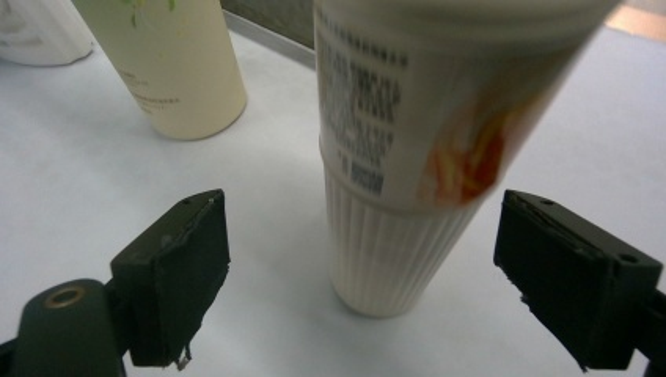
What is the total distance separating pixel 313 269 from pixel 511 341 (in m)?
0.11

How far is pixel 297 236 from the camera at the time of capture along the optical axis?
0.21 m

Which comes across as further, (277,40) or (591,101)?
(277,40)

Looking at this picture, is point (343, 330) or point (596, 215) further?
point (596, 215)

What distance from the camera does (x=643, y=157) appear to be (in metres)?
0.24

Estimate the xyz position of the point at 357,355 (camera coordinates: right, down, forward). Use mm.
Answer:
(13, 86, 175)

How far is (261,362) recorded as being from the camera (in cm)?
17.4

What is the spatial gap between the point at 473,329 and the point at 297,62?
252 millimetres

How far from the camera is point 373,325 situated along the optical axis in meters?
0.18

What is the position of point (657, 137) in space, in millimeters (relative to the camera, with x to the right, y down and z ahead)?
(239, -37, 250)

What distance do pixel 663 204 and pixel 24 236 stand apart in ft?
1.35

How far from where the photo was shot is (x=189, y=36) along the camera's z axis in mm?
196

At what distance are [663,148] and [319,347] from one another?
0.911 feet

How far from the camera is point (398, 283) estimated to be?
0.484 ft

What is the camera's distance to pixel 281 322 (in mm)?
184

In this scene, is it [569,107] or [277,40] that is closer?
[569,107]

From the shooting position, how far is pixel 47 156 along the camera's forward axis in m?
0.25

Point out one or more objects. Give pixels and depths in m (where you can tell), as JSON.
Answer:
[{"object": "green bottle", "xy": [173, 71], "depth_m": 0.206}, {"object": "cream bottle", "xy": [407, 157]}]
